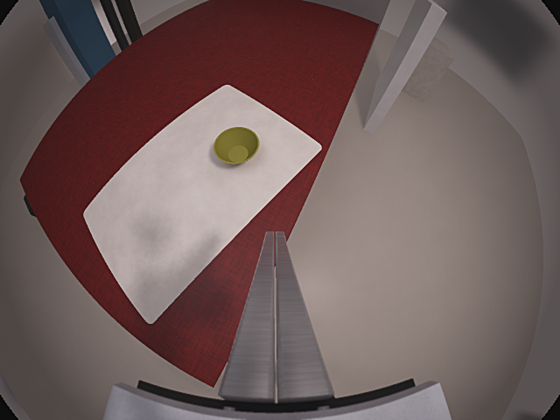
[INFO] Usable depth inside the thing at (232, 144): 3.2 cm
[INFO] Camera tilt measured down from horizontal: 71 degrees
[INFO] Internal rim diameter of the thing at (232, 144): 8.0 cm
